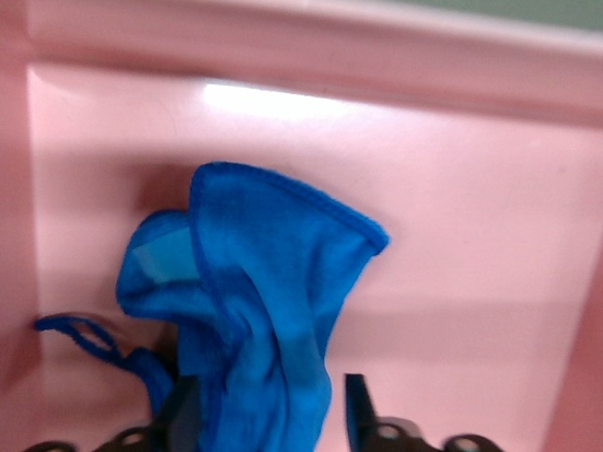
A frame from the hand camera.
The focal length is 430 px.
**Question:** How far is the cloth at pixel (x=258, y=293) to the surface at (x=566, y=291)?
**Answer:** 7.1 inches

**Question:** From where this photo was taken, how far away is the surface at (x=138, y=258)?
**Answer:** 7.9 inches

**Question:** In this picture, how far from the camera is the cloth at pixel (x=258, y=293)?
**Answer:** 7.3 inches

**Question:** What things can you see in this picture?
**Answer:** I can see a cloth with a loop, a bin it is lying in, and the dark fingers of a gripper.

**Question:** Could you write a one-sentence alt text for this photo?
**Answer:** A robot gripper reaches toward a crumpled blue cloth lying in a pink bin.

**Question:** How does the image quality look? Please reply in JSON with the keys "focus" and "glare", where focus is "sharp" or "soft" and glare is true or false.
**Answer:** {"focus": "soft", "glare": true}

